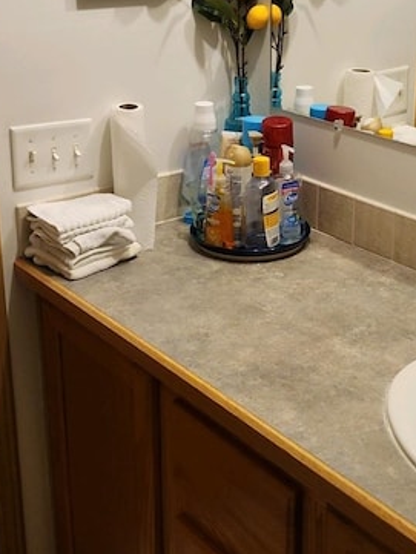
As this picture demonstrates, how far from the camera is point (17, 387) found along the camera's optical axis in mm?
1787

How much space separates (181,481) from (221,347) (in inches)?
8.9

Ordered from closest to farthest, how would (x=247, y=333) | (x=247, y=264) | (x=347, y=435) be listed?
(x=347, y=435) → (x=247, y=333) → (x=247, y=264)

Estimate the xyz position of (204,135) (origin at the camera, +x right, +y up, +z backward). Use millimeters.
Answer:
(-5, 287, -1786)

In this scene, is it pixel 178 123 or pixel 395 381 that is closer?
pixel 395 381

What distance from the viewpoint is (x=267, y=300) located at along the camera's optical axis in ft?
4.89

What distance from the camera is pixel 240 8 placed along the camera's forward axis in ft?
5.82

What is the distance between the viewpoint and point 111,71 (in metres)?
1.68

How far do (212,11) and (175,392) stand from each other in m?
0.80

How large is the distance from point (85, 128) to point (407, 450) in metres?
0.91

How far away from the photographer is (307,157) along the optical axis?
1.79 metres

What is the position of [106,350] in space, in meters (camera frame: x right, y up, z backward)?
(-0.16, -0.12, -1.50)

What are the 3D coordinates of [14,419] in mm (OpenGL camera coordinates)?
(-373, -275, -1801)

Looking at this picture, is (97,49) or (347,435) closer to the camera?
(347,435)

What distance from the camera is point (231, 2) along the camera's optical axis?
1.75m

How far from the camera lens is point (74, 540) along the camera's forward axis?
1.86 metres

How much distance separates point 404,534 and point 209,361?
1.44 feet

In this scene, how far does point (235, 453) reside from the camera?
1243 mm

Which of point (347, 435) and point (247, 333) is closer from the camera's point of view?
point (347, 435)

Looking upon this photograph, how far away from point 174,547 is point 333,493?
0.52 metres

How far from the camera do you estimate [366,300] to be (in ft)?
4.84

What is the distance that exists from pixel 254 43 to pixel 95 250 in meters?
0.58

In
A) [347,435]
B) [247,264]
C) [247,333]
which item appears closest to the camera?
[347,435]
